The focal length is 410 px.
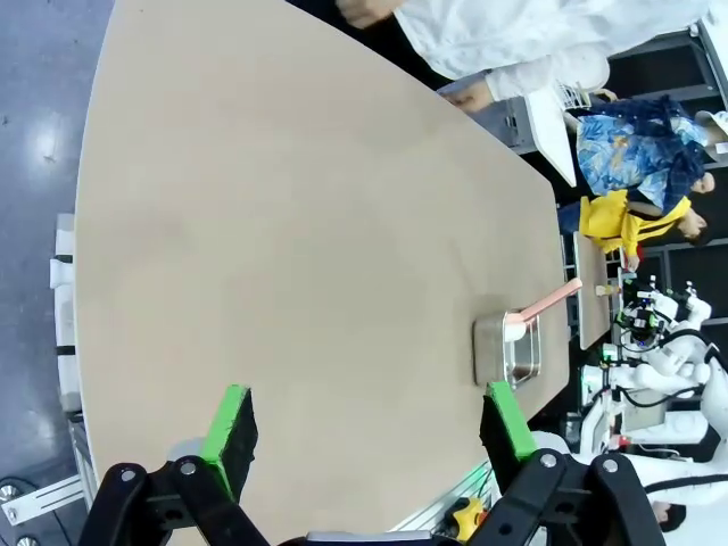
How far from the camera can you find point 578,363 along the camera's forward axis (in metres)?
1.800

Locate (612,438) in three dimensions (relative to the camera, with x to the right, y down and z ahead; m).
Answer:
(1.834, 1.169, 2.492)

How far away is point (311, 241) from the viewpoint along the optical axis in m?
0.375

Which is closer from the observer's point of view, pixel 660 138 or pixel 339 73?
pixel 339 73

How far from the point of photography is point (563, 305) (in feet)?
3.555

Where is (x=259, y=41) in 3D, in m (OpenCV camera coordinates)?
(-0.098, -0.227, 0.342)

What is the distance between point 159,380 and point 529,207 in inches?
34.22

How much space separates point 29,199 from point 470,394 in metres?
1.119

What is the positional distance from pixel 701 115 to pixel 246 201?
7.132 feet

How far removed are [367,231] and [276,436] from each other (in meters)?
0.229

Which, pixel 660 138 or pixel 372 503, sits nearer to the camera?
pixel 372 503

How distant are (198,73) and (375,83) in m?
0.252

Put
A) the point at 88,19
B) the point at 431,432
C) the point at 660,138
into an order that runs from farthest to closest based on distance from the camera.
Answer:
the point at 660,138 > the point at 88,19 > the point at 431,432

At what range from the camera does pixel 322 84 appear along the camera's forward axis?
40.5 cm

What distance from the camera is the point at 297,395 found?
1.130ft

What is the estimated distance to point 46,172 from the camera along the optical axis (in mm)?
850

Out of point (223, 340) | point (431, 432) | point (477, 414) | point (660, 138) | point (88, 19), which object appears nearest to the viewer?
point (223, 340)

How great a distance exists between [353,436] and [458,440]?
230 millimetres

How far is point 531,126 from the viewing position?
3.674ft

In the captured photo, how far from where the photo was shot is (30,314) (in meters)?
0.803

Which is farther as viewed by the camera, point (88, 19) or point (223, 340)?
point (88, 19)

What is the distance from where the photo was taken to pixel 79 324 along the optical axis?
0.215 metres

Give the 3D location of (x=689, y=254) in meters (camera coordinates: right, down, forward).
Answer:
(3.478, -0.264, 3.415)
